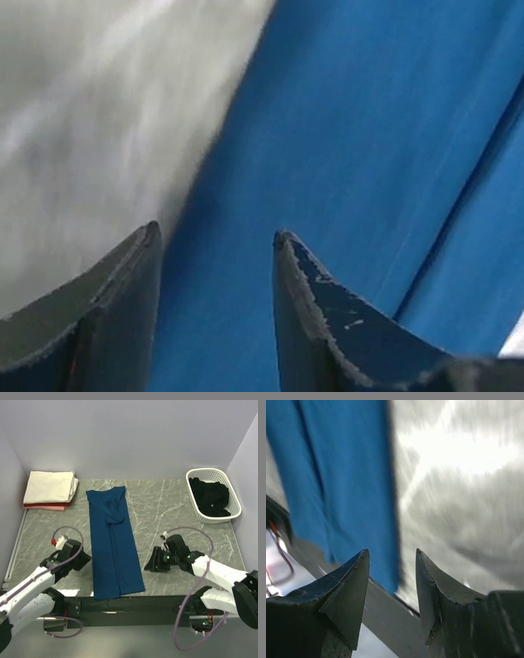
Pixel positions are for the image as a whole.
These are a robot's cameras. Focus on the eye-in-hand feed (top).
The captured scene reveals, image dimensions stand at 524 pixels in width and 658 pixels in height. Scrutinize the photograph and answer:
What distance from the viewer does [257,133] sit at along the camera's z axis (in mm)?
185

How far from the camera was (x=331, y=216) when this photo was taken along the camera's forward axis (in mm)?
213

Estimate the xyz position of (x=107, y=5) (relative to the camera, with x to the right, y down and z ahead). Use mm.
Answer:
(-40, -49, 149)

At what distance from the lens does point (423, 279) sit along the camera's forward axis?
264mm

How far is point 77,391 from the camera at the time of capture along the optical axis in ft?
0.25

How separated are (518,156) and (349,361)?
0.21 meters

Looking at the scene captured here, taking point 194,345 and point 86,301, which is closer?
point 86,301

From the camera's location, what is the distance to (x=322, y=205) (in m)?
0.21

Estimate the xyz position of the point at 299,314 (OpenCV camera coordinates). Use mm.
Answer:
(6, 18, 92)

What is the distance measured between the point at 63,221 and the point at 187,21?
0.219 feet

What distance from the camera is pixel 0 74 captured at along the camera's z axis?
14.2 centimetres

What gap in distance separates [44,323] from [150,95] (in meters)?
0.09

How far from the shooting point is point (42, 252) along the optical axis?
168 mm

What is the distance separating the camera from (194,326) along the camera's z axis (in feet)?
0.66

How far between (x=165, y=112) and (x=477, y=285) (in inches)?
7.37

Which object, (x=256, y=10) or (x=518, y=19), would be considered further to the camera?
(x=518, y=19)

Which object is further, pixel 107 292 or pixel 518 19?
pixel 518 19
